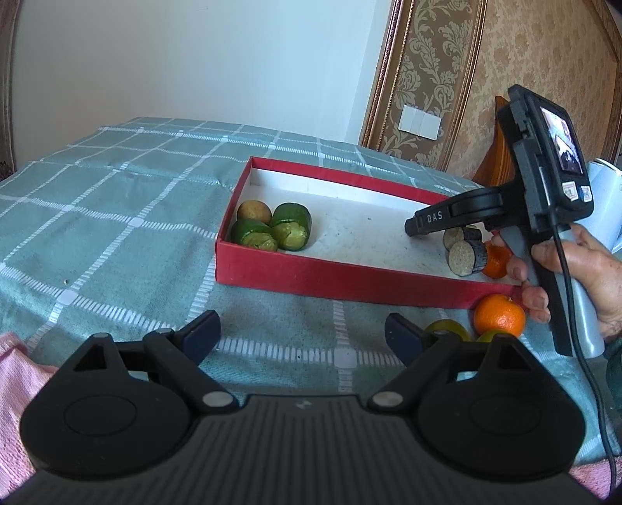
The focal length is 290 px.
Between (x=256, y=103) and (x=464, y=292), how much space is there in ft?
2.61

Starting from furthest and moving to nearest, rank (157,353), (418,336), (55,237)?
(55,237) > (418,336) > (157,353)

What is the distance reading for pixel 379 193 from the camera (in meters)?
0.35

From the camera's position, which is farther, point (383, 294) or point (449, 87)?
point (449, 87)

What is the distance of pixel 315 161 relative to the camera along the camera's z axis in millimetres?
476

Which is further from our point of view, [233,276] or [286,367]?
[233,276]

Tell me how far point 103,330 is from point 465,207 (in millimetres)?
249

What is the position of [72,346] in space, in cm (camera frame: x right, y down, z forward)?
(-12.6, 5.5, 11.4)

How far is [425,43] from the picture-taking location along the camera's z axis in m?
0.70

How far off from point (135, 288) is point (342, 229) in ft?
0.63

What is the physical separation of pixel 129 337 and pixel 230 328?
5.9 cm

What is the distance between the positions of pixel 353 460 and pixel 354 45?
98.0 centimetres

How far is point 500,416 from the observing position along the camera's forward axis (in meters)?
0.04

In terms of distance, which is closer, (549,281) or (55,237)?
(549,281)

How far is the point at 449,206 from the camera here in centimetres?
19.9

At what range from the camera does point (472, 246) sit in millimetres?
242

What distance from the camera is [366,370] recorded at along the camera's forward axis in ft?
0.49

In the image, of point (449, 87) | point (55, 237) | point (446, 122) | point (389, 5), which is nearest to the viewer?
point (55, 237)

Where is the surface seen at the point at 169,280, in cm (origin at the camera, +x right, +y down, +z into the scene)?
(-8.9, 2.3, 17.8)

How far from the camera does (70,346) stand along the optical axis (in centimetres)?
11.3

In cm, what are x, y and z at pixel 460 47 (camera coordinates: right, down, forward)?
(55.7, -69.8, 72.8)

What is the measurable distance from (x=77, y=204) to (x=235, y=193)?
173 mm

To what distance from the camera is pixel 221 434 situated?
48 millimetres
